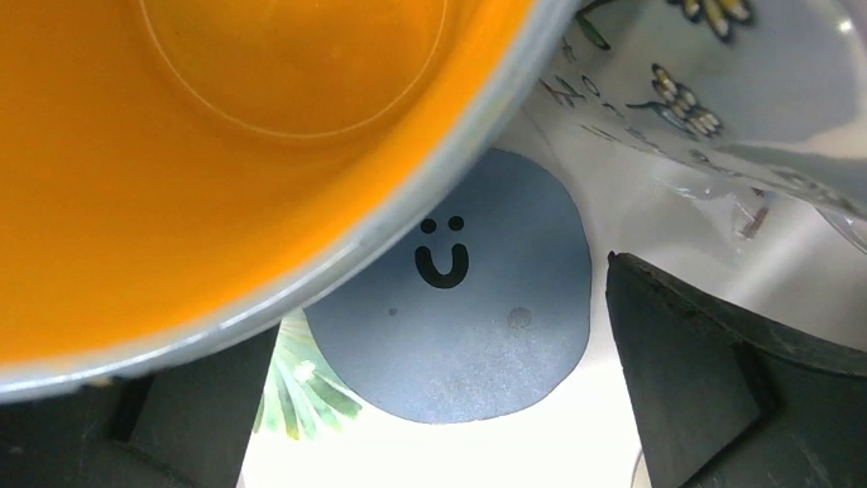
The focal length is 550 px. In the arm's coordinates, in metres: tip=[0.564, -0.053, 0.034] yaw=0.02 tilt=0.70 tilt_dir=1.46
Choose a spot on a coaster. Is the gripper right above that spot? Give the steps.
Coaster: pixel (451, 330)
Where the gripper would land: (442, 262)
Error right in the image ≈ 0.003 m
Error up in the image ≈ -0.021 m
Image right, in the arm's axes = (cos(yaw), sin(yaw)) = (cos(0.02), sin(0.02)) = (1.000, 0.020)
Image up, in the arm's axes = (-sin(yaw), cos(yaw)) = (-0.020, 1.000)
Move = error right * image right + error up * image up = 0.003 * (1.000, 0.020) + (-0.021) * (-0.020, 1.000) = (0.003, -0.021) m
Target = tip + move = (0.564, -0.053) + (0.003, -0.021) = (0.567, -0.074) m
Length of the move = sqrt(0.003^2 + (-0.021)^2) = 0.021 m
Lined up (within 0.02 m)? 0.021 >= 0.02, so no
